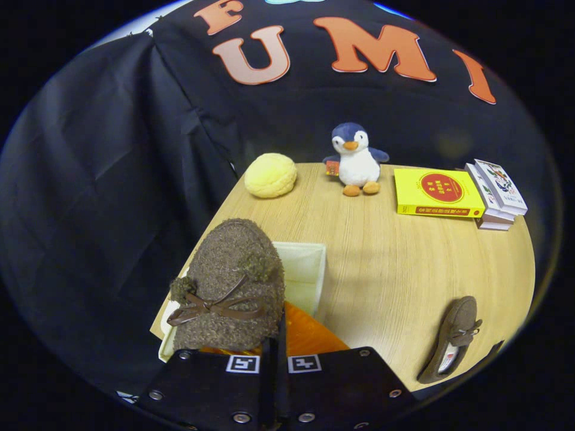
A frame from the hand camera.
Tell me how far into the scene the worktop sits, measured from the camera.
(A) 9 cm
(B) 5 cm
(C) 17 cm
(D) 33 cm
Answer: (D) 33 cm
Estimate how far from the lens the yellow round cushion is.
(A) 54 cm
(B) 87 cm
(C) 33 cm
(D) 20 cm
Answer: (A) 54 cm
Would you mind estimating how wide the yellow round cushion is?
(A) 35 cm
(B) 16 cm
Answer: (B) 16 cm
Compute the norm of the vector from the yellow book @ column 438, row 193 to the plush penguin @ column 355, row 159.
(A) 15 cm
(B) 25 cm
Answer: (B) 25 cm
